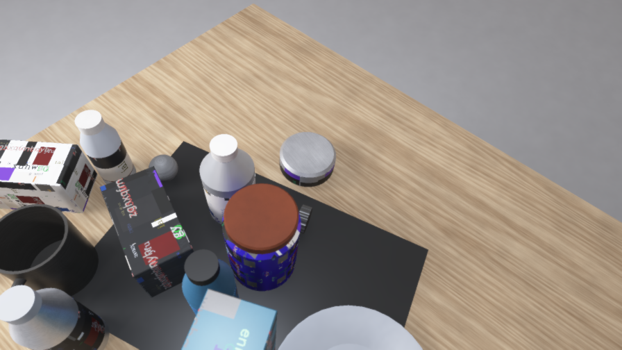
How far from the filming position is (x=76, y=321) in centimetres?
38.5

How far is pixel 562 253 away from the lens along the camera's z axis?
1.891ft

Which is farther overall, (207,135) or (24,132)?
(24,132)

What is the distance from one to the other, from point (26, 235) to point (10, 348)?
127mm

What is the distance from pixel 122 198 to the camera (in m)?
0.475

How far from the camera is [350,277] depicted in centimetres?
52.9

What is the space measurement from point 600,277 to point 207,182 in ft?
1.824

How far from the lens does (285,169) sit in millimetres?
584

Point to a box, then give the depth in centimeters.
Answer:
[148, 230], 45.6 centimeters

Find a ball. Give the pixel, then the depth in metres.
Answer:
[164, 167], 0.555 metres

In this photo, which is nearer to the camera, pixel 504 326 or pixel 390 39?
pixel 504 326

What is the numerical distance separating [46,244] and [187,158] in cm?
21.2

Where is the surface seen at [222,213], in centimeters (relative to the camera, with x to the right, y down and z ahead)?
(-11.3, 4.9, 50.8)

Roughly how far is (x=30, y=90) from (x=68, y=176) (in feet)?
4.852

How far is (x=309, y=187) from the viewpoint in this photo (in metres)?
0.597

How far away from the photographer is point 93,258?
0.496 metres

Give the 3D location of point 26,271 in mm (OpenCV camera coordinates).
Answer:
(-291, 99, 406)

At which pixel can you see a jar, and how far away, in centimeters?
(262,235), 40.7 centimeters

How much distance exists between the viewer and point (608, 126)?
6.014 feet

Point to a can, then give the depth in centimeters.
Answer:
(307, 159), 58.6 centimeters

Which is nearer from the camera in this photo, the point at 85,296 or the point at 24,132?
the point at 85,296
